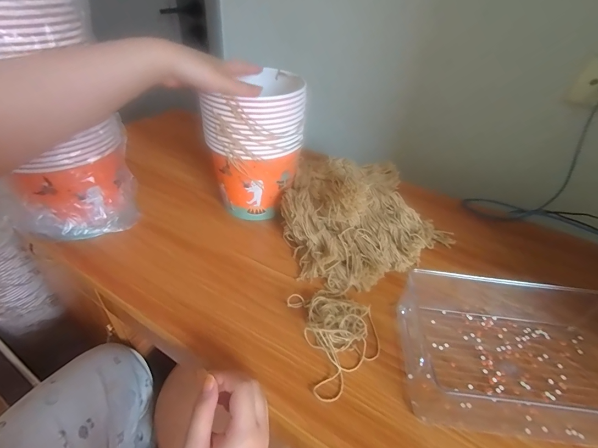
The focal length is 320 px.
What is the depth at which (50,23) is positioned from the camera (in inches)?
13.90

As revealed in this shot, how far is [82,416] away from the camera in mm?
504

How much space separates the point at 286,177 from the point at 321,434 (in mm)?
371

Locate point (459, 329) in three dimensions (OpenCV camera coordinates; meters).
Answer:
(0.211, 0.140, 0.416)

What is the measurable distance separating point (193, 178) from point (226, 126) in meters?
0.284

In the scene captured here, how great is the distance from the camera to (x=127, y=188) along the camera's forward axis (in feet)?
1.739

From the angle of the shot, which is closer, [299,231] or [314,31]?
[299,231]

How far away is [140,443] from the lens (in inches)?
24.10

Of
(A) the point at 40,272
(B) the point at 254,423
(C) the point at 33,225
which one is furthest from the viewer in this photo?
(A) the point at 40,272

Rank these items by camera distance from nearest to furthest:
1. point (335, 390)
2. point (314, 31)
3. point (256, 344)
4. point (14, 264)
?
point (335, 390) < point (256, 344) < point (14, 264) < point (314, 31)

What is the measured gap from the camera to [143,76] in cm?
37.3

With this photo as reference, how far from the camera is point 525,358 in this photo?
389 mm

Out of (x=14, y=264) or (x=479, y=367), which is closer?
(x=479, y=367)

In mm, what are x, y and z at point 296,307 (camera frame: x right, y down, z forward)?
(-3, 114, 430)

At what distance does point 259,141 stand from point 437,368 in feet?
1.243

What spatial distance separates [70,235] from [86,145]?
0.143 meters

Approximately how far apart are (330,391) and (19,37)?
20.05 inches

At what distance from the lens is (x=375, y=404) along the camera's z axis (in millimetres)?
340

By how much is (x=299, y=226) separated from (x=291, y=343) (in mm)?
177

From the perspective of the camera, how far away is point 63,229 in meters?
0.465

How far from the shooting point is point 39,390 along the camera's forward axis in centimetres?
53.3

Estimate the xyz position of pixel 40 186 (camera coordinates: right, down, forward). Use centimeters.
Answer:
(-35.4, -5.1, 43.1)

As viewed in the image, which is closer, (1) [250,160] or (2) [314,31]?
(1) [250,160]
